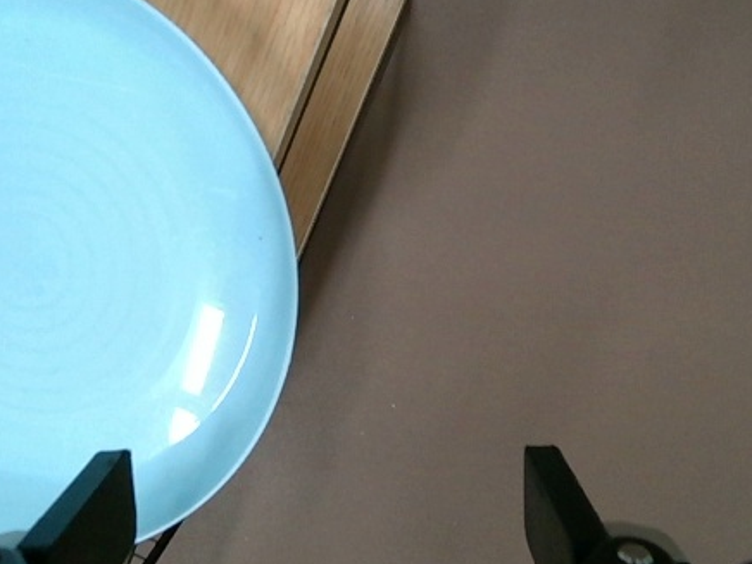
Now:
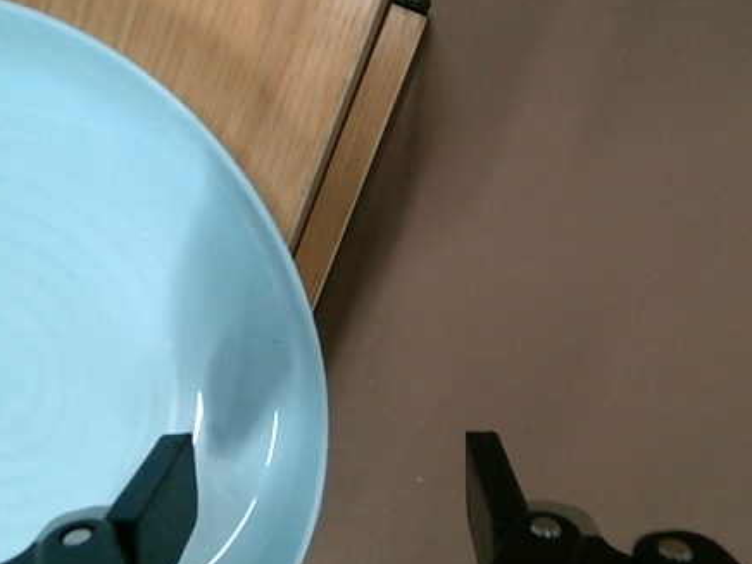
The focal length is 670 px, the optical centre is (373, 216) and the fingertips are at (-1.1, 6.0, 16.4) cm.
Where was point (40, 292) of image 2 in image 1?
[73, 197]
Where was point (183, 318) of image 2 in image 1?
[187, 221]
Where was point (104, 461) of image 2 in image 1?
[122, 332]
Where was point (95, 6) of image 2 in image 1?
out of view
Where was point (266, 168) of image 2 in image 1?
[256, 98]
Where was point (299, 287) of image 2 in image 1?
[280, 195]
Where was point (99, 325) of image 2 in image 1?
[119, 225]
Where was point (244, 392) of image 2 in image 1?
[234, 277]
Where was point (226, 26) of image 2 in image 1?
out of view
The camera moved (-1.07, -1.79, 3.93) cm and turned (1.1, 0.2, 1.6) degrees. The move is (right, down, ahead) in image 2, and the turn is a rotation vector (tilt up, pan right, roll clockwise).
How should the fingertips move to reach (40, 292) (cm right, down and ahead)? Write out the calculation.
Match in image 1: (73, 197)
Lens distortion: small
With the camera's turn undone = (73, 197) rotated by (-1.1, -0.2, -1.6) degrees = (70, 218)
Shift in y = 218 - 292 = -74 px
Pixels from centre = 218 - 216 = 2 px
Depth = (focal length * move down - pixels from centre * move ahead) / shift = (670 * (-1.79) - 2 * 3.93) / (-74) = (-1199.3 - 7.86) / (-74) = -1207.16 / (-74) = 16.3 cm
Right of the camera = (x - centre x) * depth / focal length = (40 - 373) * 16.3 / 670 = -8.1 cm
Down from the camera = (y - centre y) * depth / focal length = (292 - 216) * 16.3 / 670 = 1.8 cm
From the fingertips = (right, down, depth) - fingertips = (-8.1, 1.8, 16.3) - (-1.1, 6.0, 16.4) = (-7.0, -4.2, -0.1) cm
Between the fingers? no
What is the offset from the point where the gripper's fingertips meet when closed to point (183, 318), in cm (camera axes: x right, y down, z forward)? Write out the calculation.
Match in image 1: (187, 221)
Lens distortion: small
With the camera's turn undone = (187, 221) rotated by (-1.1, -0.2, -1.6) degrees = (185, 239)
Shift in y = 239 - 318 = -79 px
Pixels from centre = 239 - 216 = 23 px
Depth = (focal length * move down - pixels from centre * move ahead) / shift = (670 * (-1.79) - 23 * 3.93) / (-79) = (-1199.3 - 90.39) / (-79) = -1289.69 / (-79) = 16.3 cm
Right of the camera = (x - centre x) * depth / focal length = (183 - 373) * 16.3 / 670 = -4.6 cm
Down from the camera = (y - centre y) * depth / focal length = (318 - 216) * 16.3 / 670 = 2.5 cm
From the fingertips = (right, down, depth) - fingertips = (-4.6, 2.5, 16.3) - (-1.1, 6.0, 16.4) = (-3.5, -3.5, -0.1) cm
Between the fingers? no
